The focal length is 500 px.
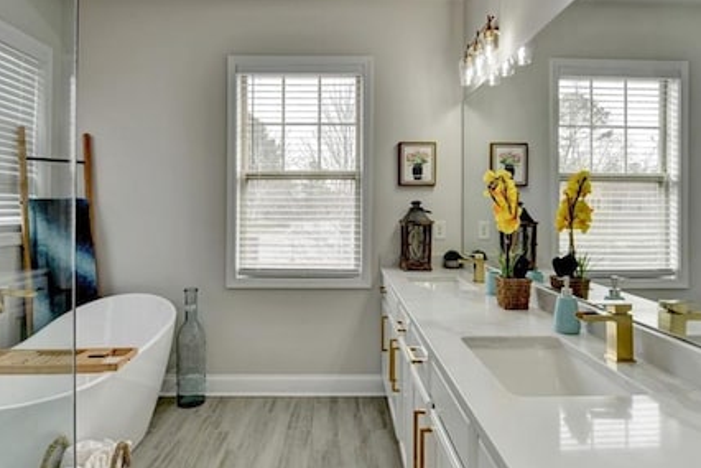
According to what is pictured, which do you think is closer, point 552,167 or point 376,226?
point 552,167

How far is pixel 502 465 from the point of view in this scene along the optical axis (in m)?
0.82

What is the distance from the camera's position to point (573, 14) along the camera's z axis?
176 cm

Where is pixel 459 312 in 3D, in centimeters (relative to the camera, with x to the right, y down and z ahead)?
(43, 31, 196)

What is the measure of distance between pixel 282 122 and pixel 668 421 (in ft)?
9.61

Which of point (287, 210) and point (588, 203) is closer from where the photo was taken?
point (588, 203)

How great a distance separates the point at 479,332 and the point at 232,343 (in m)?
2.30

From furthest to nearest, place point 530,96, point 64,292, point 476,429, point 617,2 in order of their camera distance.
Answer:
1. point 530,96
2. point 64,292
3. point 617,2
4. point 476,429

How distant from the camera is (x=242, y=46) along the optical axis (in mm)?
3458

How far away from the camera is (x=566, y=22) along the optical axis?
5.90ft

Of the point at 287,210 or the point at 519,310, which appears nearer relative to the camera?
the point at 519,310

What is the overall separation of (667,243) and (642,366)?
345mm

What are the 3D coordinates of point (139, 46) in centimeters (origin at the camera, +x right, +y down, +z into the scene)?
(-147, -131, 347)

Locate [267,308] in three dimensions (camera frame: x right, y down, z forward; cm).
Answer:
(-58, 52, 353)

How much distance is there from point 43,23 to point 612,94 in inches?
72.3

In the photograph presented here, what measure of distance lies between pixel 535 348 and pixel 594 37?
1.04 m

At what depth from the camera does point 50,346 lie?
175 cm

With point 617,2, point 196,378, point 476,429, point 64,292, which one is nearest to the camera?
point 476,429

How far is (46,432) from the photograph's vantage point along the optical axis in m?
1.77

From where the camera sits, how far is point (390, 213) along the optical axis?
3473 mm

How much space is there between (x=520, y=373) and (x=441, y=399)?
0.33 meters

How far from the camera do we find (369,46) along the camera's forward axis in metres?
3.42

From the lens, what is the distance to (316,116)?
3.42m
